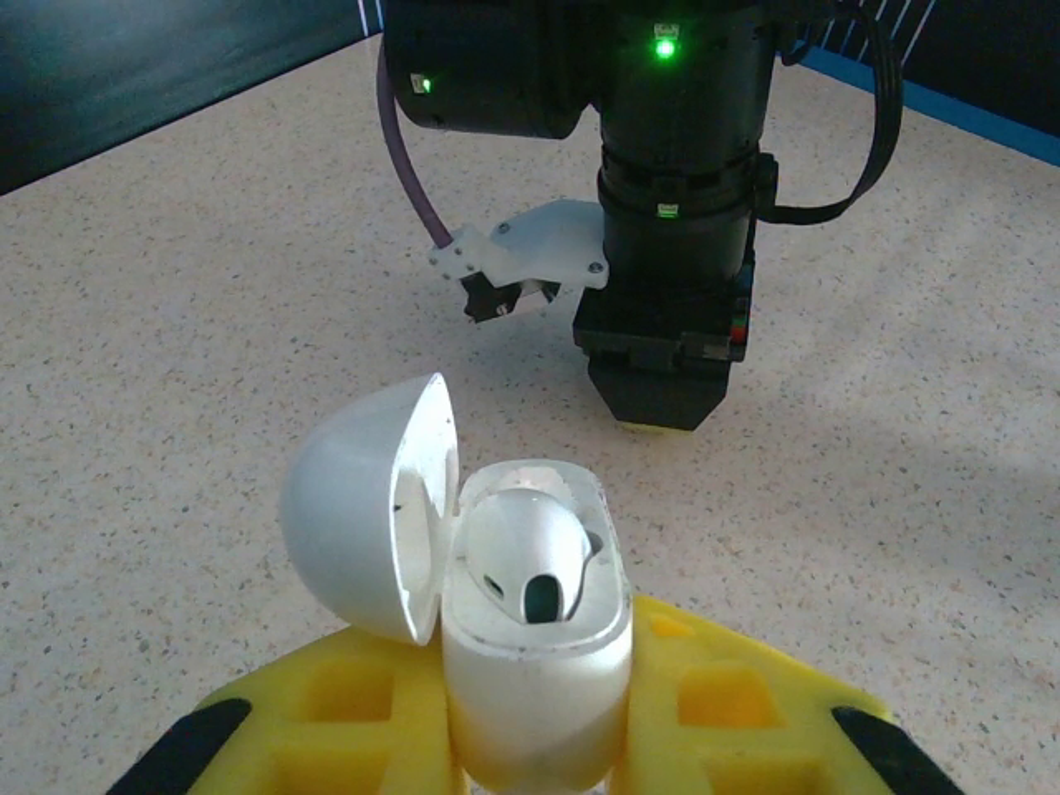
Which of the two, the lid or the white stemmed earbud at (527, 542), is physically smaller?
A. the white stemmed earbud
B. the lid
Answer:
A.
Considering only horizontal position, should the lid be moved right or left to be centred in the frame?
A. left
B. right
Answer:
B.
